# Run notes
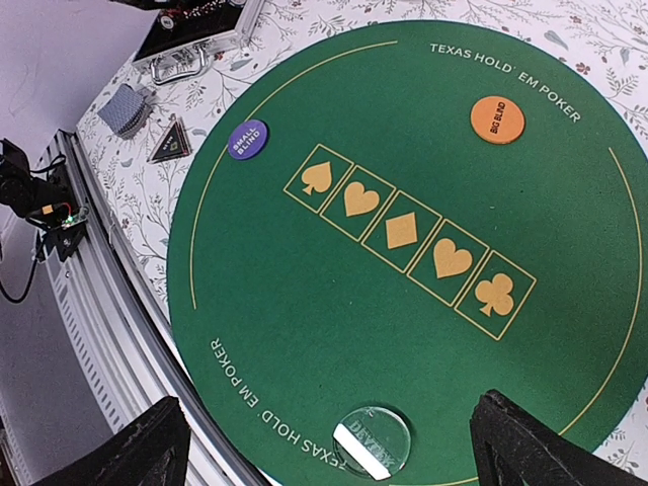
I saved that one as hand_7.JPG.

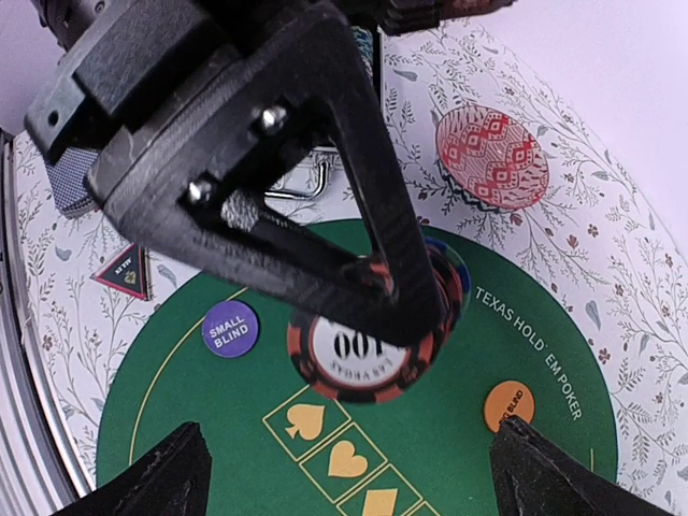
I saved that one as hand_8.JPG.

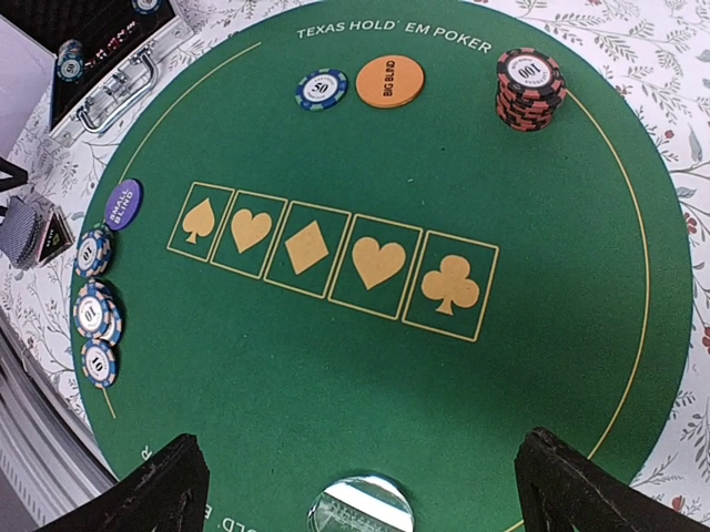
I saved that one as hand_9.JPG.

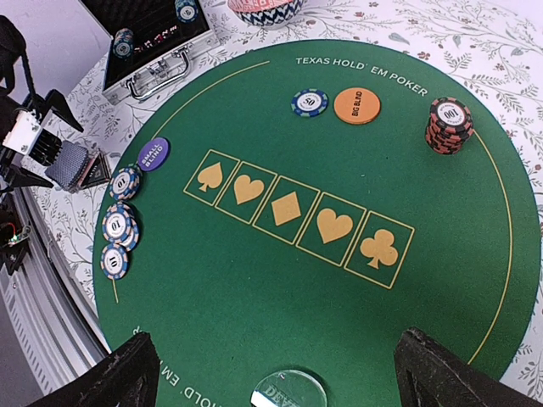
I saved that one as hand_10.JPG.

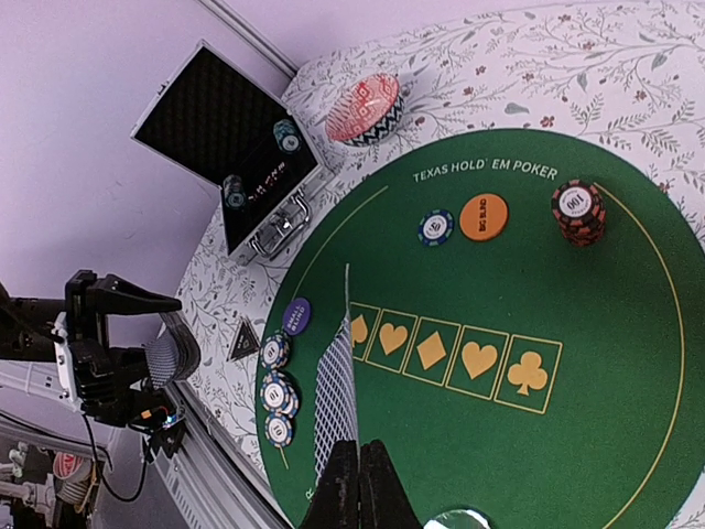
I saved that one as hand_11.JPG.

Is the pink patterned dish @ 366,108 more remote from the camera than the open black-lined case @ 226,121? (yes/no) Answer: no
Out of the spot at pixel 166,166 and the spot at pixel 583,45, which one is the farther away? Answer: the spot at pixel 166,166
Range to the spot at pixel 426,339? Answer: 32.7 cm
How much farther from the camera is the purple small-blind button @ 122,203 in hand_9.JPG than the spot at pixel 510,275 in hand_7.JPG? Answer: 4.5 cm
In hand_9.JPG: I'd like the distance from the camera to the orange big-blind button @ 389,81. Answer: 24.6 cm
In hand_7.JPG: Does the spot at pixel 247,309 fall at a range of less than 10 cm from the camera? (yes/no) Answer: no
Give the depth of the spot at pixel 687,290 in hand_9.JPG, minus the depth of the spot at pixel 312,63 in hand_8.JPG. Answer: 10.4 cm
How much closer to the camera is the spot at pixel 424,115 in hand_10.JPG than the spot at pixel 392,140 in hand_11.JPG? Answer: 21.4 cm
